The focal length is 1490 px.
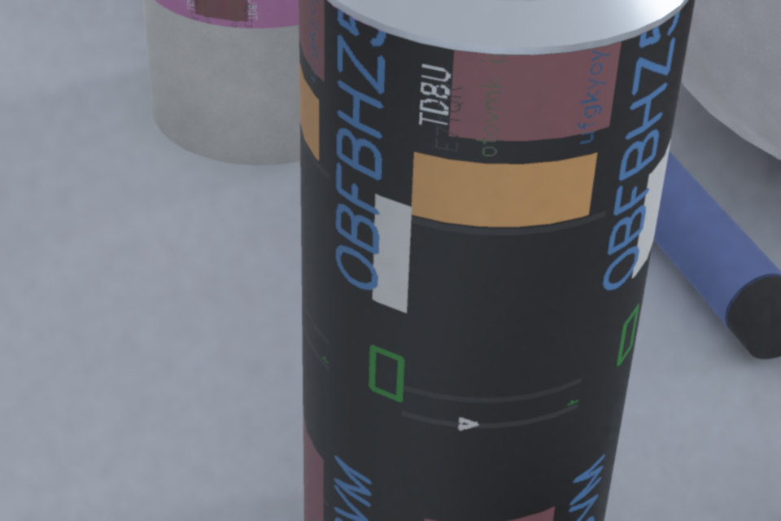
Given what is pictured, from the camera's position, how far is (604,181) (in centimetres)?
19.4

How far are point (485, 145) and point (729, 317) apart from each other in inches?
6.22

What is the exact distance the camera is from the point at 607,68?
183mm

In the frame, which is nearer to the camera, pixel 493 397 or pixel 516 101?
pixel 516 101

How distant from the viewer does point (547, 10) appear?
0.178m

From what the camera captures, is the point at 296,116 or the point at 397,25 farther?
the point at 296,116

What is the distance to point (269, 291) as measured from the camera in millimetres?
344

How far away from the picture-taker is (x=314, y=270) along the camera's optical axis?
0.218 m

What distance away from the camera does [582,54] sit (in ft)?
0.590

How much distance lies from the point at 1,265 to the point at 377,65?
0.617 feet

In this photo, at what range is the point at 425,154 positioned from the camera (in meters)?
0.189

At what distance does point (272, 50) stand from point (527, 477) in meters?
0.169

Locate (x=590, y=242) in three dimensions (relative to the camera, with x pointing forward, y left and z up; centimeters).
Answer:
(20.0, -2.7, 0.2)

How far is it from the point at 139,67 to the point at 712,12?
161mm

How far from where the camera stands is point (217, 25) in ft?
1.179

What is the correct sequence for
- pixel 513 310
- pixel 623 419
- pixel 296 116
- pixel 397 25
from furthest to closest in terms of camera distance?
pixel 296 116 > pixel 623 419 > pixel 513 310 > pixel 397 25

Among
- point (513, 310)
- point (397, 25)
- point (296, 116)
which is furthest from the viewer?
point (296, 116)

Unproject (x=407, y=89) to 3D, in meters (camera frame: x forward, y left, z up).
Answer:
(0.184, -0.002, 0.021)

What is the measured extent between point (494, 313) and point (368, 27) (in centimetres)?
4.4

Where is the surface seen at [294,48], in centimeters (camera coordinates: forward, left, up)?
(36.4, 2.4, 5.2)

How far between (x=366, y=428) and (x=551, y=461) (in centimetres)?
2.8

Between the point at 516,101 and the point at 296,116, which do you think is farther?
the point at 296,116

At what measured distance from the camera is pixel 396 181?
194mm
